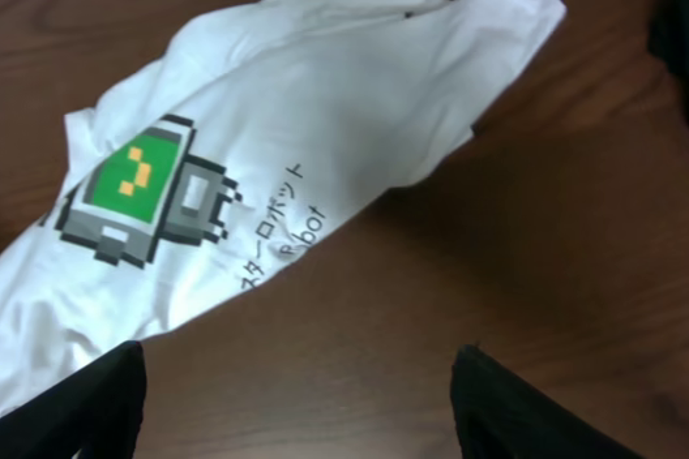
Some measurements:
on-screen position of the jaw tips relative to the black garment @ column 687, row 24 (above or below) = below
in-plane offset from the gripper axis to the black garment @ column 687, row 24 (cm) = 26.5 right and 7.5 up
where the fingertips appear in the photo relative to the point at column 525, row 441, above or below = above
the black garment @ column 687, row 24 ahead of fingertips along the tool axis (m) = 0.249
